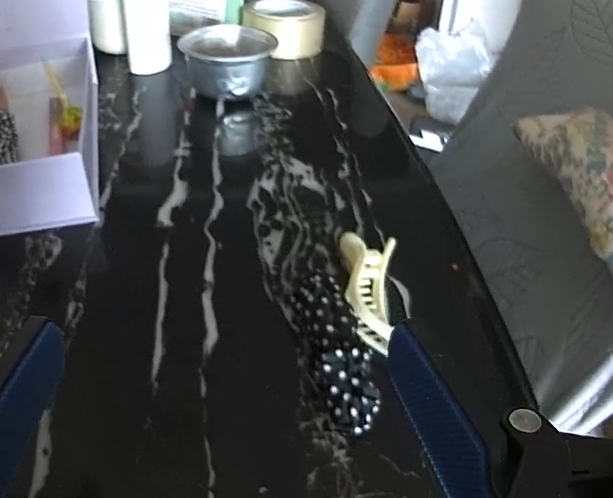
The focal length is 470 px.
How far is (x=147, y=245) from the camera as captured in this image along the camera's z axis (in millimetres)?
298

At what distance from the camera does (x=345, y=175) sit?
0.373 meters

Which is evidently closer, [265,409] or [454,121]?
[265,409]

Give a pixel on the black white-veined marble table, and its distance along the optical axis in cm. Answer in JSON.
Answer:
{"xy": [207, 281], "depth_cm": 28.4}

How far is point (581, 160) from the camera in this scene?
317 mm

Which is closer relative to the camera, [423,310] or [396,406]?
[396,406]

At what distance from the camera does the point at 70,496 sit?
0.593ft

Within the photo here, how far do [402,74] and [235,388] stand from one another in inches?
75.21

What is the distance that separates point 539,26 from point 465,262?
330mm

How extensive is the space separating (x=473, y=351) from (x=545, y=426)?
0.200 metres

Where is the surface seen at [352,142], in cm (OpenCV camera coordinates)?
(4.2, -9.2, 40.5)

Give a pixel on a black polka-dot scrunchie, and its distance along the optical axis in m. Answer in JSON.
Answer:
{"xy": [336, 358], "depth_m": 0.227}

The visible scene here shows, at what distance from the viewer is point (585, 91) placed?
1.325 ft

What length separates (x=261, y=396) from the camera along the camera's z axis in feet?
0.775

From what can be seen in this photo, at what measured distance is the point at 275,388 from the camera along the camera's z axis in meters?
0.240

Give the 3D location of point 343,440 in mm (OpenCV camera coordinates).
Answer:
(21, 96, 224)

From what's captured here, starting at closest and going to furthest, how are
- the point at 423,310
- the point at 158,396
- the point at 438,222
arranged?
the point at 158,396 → the point at 423,310 → the point at 438,222

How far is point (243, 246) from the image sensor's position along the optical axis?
308 mm

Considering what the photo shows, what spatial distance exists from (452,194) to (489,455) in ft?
1.676
